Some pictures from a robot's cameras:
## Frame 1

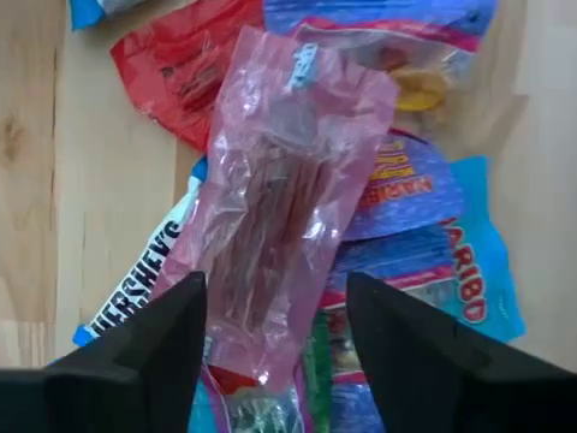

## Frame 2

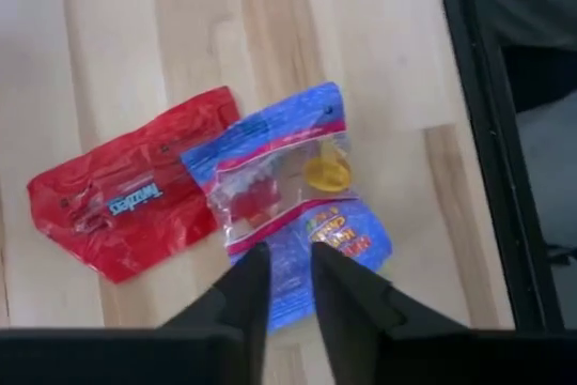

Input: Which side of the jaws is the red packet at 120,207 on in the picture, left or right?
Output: Left
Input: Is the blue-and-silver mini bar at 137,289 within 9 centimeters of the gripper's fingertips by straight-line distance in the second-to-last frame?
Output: Yes
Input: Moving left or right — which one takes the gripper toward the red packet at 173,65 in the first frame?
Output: Left
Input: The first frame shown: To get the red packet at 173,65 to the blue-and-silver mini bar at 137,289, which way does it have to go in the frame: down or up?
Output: Down
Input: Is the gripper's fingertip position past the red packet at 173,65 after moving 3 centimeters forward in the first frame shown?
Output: No
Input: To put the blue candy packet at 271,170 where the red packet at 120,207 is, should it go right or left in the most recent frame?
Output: Left
